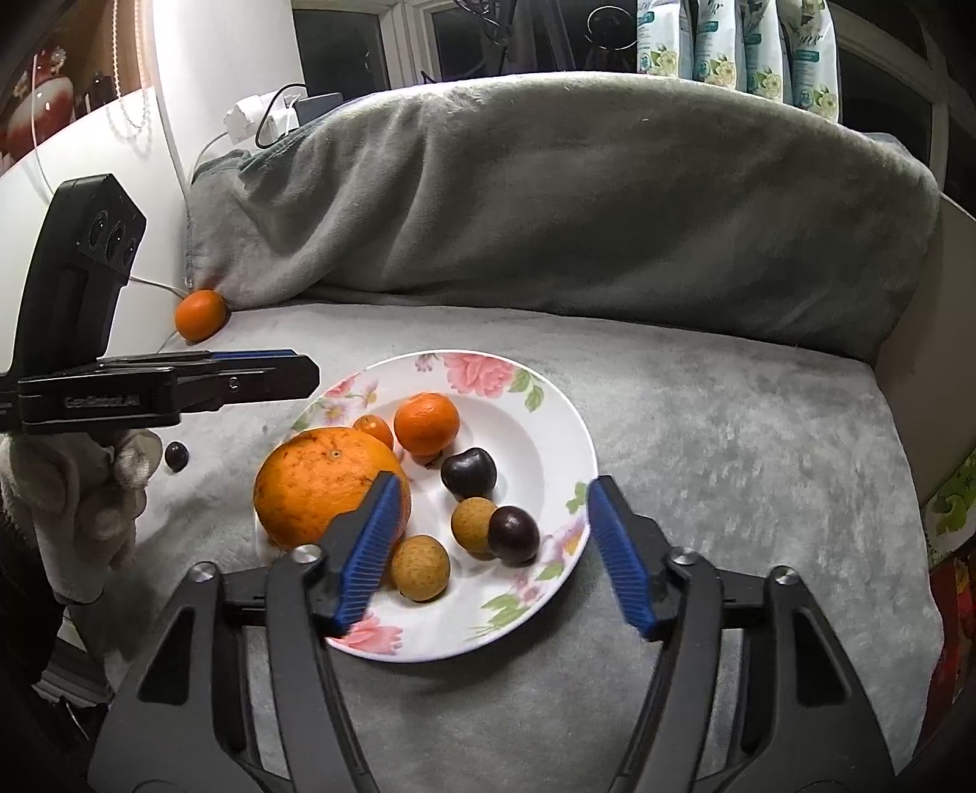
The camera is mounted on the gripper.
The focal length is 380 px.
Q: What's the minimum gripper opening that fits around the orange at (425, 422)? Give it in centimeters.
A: Roughly 3.5 cm.
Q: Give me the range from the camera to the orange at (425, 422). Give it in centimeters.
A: Roughly 19.5 cm.
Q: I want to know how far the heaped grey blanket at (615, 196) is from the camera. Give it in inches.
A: Roughly 9.0 in.
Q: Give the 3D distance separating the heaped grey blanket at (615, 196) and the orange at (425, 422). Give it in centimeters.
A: Roughly 19.6 cm.
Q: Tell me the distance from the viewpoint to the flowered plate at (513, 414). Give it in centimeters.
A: Roughly 20.9 cm.
